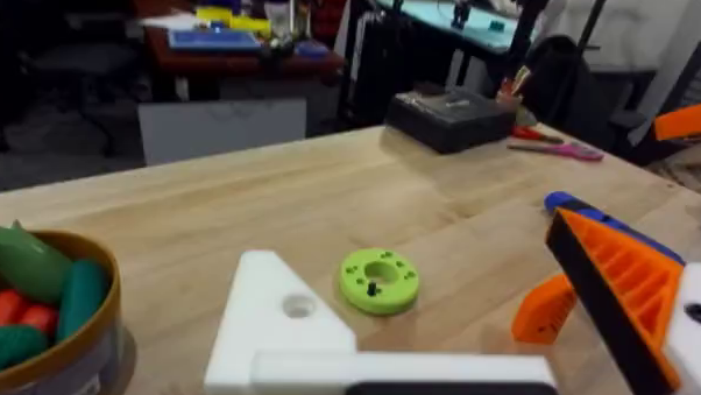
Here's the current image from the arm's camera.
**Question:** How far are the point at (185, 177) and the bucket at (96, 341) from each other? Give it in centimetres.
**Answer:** approx. 36.6 cm

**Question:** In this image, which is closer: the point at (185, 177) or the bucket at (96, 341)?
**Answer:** the bucket at (96, 341)

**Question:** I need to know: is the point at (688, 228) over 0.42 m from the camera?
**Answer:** yes

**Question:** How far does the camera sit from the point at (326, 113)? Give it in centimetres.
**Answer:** approx. 308.5 cm

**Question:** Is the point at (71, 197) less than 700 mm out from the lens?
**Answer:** yes

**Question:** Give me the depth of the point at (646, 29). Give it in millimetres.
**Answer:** approx. 1987 mm

